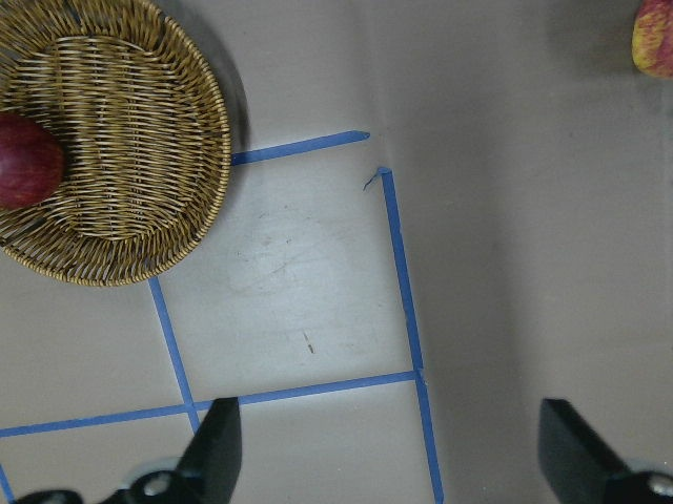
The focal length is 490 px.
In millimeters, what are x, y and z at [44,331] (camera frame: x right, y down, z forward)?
(-298, 79, 485)

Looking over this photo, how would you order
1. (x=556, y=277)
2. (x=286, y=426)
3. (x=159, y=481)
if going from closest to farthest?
(x=159, y=481) → (x=556, y=277) → (x=286, y=426)

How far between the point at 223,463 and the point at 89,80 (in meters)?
0.400

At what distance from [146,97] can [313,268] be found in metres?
0.207

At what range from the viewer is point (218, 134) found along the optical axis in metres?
0.408

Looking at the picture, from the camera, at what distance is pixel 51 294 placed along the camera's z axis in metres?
0.474

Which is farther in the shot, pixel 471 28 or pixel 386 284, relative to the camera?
pixel 386 284

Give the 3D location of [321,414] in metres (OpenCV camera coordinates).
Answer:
(-0.024, 0.164, 0.494)

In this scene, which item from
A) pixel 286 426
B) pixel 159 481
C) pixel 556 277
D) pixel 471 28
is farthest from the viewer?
pixel 286 426

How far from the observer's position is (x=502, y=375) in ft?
1.564

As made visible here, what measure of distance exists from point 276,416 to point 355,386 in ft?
0.288

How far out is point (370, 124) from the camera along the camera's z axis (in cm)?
42.2

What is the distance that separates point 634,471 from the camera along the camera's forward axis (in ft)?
0.335

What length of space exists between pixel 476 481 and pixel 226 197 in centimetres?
38.2

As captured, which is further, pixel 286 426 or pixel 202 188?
pixel 286 426

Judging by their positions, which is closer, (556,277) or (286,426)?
(556,277)

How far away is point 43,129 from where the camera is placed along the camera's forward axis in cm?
40.7

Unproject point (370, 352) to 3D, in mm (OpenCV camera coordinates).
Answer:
(24, 98, 475)

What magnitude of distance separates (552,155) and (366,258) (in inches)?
7.30

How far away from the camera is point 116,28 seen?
0.399 meters

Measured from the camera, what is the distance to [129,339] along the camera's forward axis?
48.4 centimetres

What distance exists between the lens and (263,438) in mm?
504

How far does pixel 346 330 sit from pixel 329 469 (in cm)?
15.9
